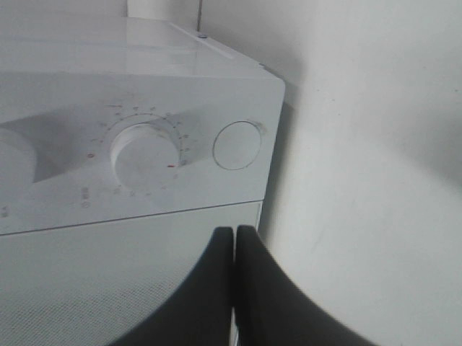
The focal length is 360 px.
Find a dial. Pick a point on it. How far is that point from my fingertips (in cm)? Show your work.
Where the fingertips would meet: at (231, 252), depth ≈ 12.0 cm
Dial: at (145, 154), depth ≈ 20.1 cm
Ahead = object depth - fingertip depth = 20.1 - 12.0 = 8.1 cm
Right of the fingertips ≈ -4.8 cm
Down from the fingertips ≈ -3.4 cm
Straight-line distance = sqrt(ahead^2 + right^2 + down^2) = sqrt(8.1^2 + (-4.8)^2 + (-3.4)^2) = 10.0 cm
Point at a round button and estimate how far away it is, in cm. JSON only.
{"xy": [238, 142], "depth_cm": 24.1}
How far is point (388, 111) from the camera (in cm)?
18.3
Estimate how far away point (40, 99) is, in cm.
18.6
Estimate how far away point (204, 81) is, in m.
0.215
